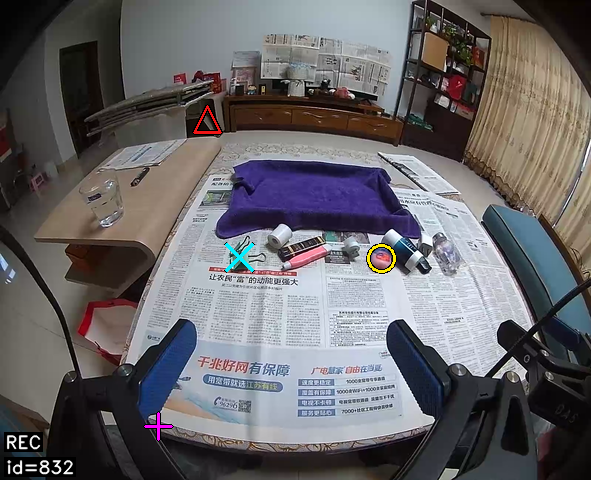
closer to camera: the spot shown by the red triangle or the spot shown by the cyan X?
The spot shown by the cyan X.
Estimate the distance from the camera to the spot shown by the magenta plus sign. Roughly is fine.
About 18 cm.
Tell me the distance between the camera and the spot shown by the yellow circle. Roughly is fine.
About 35 cm.
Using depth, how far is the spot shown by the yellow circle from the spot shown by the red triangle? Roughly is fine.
About 220 cm.
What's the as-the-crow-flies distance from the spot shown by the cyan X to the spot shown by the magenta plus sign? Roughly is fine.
About 27 cm.
